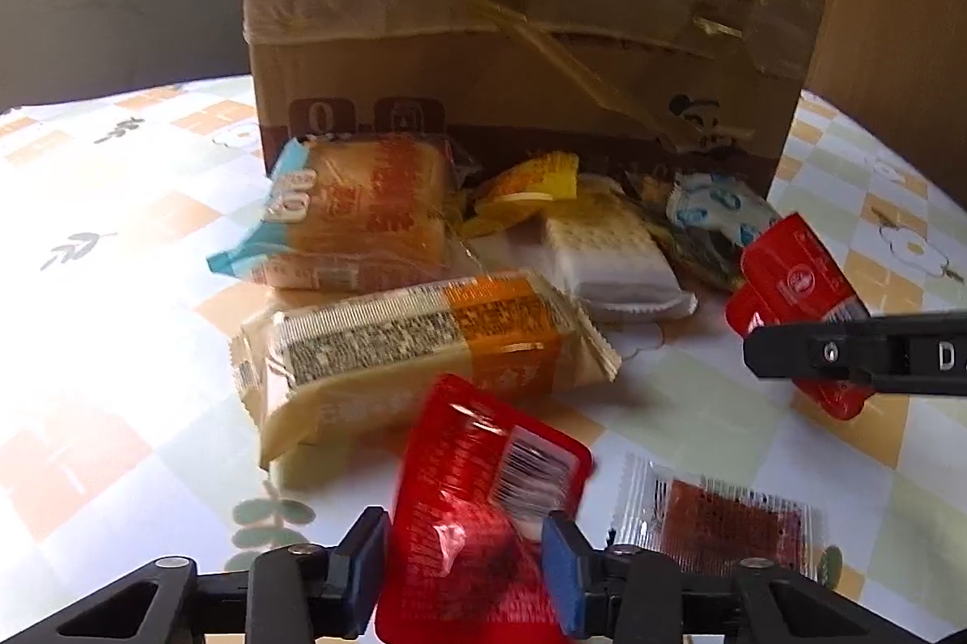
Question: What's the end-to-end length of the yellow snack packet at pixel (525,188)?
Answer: About 47 mm, I think.

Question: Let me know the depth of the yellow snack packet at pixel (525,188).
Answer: Roughly 240 mm from the viewpoint.

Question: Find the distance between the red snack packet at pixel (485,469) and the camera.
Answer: Depth: 144 mm.

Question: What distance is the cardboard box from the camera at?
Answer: The cardboard box sits about 214 mm away.

